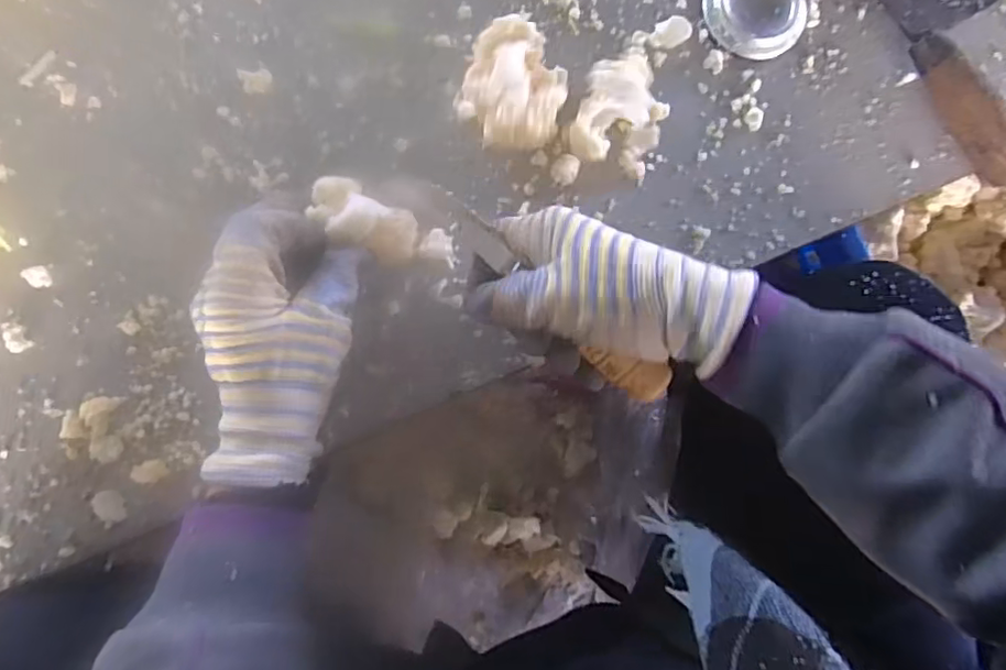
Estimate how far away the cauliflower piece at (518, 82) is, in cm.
35.6
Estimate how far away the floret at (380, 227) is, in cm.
33.7
